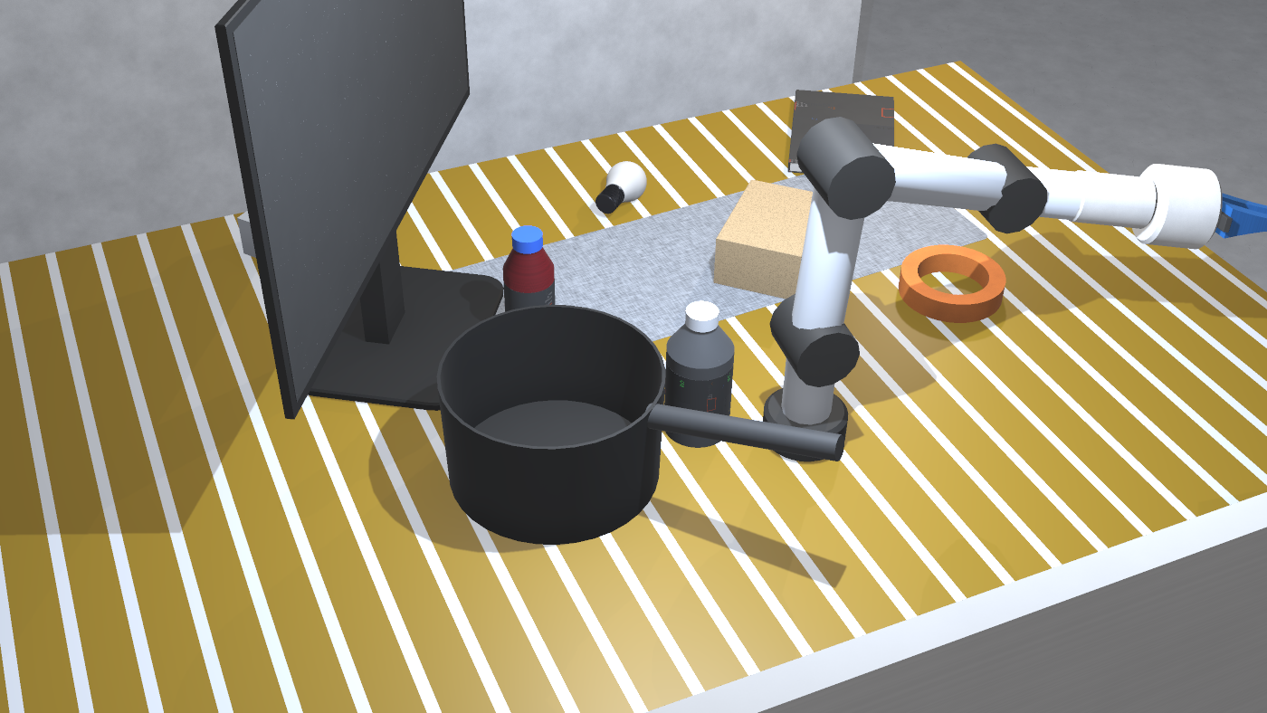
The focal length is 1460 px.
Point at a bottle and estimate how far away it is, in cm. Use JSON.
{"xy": [700, 368], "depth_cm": 131.4}
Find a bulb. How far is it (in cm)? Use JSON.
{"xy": [622, 186], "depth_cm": 166.9}
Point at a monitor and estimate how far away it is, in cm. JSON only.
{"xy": [347, 188], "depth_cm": 126.3}
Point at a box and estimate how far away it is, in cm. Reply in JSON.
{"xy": [764, 240], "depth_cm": 154.2}
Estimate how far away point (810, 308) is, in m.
1.27
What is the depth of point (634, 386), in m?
1.36
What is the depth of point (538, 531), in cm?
126.2
